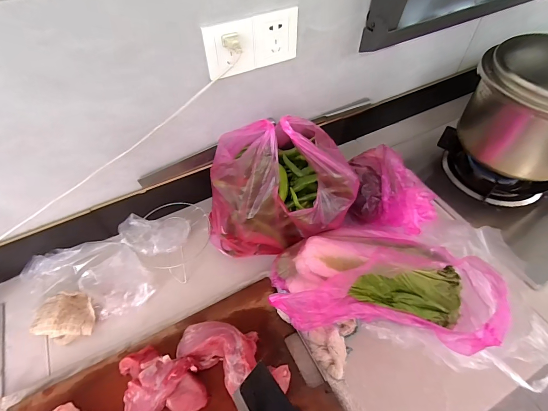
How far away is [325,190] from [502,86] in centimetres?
37.8

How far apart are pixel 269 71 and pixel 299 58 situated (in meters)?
0.067

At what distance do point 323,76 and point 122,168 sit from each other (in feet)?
1.475

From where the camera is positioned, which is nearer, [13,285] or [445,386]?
[445,386]

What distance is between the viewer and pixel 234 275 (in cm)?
68.6

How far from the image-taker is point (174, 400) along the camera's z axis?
0.453 m

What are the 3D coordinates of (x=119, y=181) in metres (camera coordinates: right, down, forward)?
(-0.298, -0.046, 0.600)

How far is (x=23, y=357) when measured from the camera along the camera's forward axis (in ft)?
1.781

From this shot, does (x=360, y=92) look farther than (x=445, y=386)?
Yes

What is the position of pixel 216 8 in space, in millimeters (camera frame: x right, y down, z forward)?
(-88, -301, 474)

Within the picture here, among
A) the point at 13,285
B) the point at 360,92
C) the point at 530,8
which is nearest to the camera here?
the point at 13,285

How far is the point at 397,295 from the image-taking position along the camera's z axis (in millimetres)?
486

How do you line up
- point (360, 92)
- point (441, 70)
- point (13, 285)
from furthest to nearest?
point (441, 70) → point (360, 92) → point (13, 285)

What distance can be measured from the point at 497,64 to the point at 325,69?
1.050ft

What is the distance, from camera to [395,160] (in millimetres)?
618

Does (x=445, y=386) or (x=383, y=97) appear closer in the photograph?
(x=445, y=386)

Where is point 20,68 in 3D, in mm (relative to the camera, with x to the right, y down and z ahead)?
(-338, -183, 415)

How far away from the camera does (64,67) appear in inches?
17.42

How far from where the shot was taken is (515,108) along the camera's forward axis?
0.553 meters

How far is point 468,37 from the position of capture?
822 mm

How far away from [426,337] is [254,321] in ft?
0.934

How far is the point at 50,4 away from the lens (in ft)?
1.272

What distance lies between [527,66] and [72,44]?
31.44 inches
